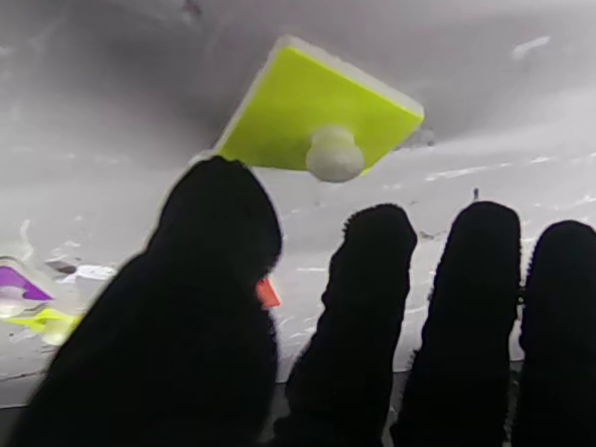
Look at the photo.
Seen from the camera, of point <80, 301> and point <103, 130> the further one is point <80, 301>.
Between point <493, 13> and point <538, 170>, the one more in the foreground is point <493, 13>.
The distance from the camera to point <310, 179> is 15.9 cm.
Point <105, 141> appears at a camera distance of 14.0 cm.
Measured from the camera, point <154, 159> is 14.7 cm away.
